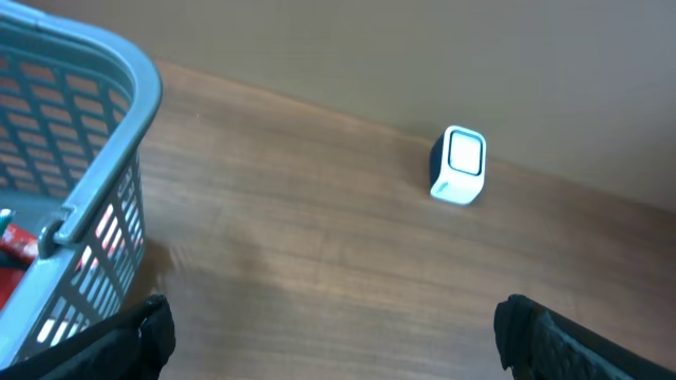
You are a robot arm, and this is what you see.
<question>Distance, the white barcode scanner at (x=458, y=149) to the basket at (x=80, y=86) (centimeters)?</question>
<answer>A string stretched from the white barcode scanner at (x=458, y=149) to the basket at (x=80, y=86) would measure 55.9 centimeters.</answer>
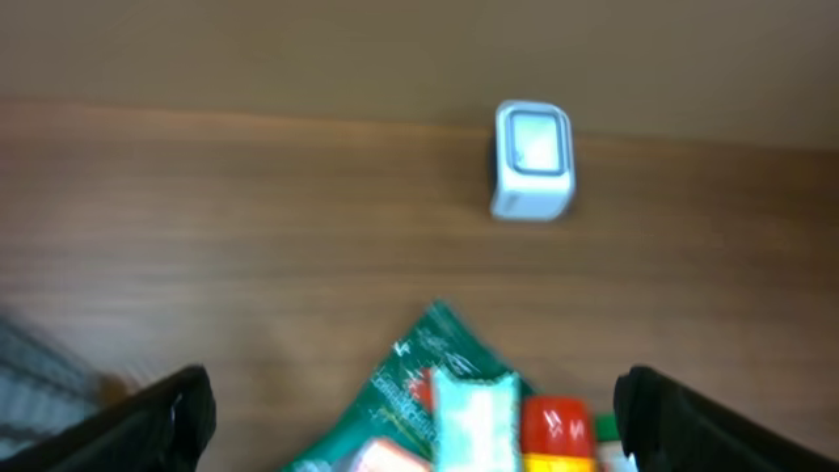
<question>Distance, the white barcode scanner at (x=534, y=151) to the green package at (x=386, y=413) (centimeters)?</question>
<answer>A string stretched from the white barcode scanner at (x=534, y=151) to the green package at (x=386, y=413) would measure 33.0 centimeters.</answer>
